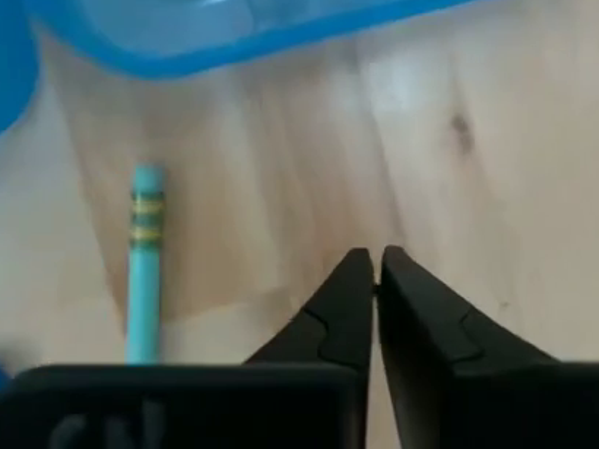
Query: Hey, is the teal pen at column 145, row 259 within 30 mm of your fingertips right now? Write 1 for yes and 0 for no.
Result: 0
